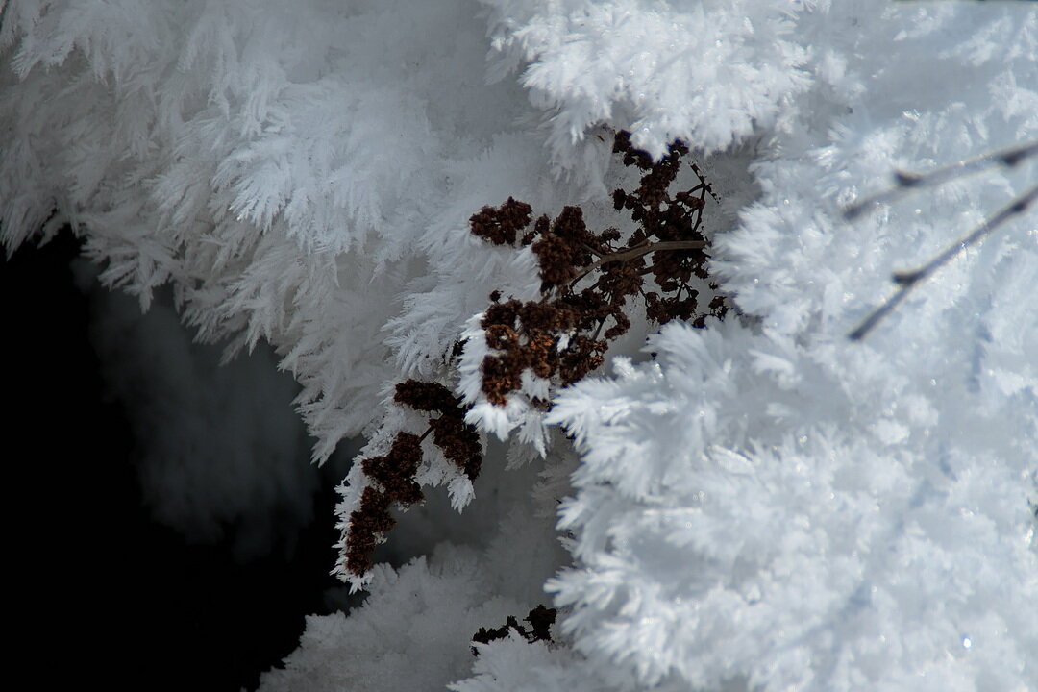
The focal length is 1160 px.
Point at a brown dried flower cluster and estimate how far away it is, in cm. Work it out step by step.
Location: (545, 323)
Endpoints: (346, 568), (695, 165)
Size in pixels = √((695 − 346)² + (568 − 165)²) = 533 px
Real size ≈ 10.2 cm
Distance from the camera = focal length × real size ÷ size in pixels = 1160 × 10.2 ÷ 533 = 22.2 cm
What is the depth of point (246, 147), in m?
0.243
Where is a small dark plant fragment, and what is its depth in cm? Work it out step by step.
Location: (406, 467)
Endpoints: (346, 566), (454, 396)
Size in pixels = √((454 − 346)² + (566 − 396)²) = 201 px
Real size ≈ 3.9 cm
Distance from the camera = focal length × real size ÷ size in pixels = 1160 × 3.9 ÷ 201 = 22.5 cm
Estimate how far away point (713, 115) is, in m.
0.210
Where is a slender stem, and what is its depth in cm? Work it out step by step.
Location: (638, 253)
Endpoints: (570, 282), (704, 240)
Size in pixels = √((704 − 570)² + (282 − 240)²) = 140 px
Real size ≈ 2.7 cm
Distance from the camera = focal length × real size ÷ size in pixels = 1160 × 2.7 ÷ 140 = 22.4 cm
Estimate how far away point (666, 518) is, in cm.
19.2
